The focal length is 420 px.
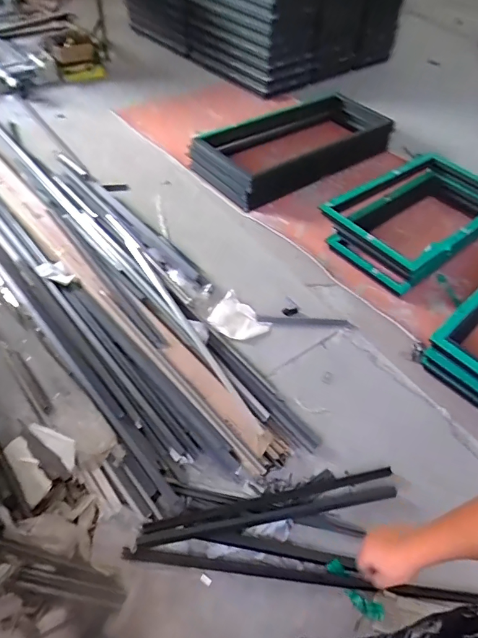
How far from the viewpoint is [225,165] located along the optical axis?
92.63 inches

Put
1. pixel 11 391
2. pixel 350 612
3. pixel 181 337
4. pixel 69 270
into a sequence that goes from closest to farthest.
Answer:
pixel 350 612
pixel 11 391
pixel 181 337
pixel 69 270

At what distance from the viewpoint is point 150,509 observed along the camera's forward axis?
1.31 m

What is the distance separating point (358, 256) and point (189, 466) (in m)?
1.26

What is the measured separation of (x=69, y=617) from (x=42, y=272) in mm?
1392

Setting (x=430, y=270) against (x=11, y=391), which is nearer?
(x=11, y=391)

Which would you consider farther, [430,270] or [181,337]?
[430,270]

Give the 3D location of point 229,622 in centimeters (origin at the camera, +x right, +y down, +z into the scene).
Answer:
(-2.7, 84.1, 115.6)

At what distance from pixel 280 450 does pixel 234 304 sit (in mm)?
719

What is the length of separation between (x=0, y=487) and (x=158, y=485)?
50.0cm

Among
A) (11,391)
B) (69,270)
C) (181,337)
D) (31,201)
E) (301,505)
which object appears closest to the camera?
(301,505)

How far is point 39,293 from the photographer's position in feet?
6.10

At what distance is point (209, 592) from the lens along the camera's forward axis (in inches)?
46.84

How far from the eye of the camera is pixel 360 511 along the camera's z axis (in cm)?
136.0

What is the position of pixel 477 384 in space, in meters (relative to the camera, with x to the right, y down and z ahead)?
(0.862, 0.238, 1.508)

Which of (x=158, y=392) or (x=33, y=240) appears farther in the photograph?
(x=33, y=240)

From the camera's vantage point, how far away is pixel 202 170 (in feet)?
8.44

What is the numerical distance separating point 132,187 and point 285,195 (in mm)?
931

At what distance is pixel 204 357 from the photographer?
66.04 inches

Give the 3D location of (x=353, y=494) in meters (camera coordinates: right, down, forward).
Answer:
(0.382, 0.587, 1.395)

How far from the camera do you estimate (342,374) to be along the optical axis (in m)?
1.70

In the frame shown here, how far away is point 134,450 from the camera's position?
4.672 feet

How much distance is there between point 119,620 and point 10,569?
335 mm
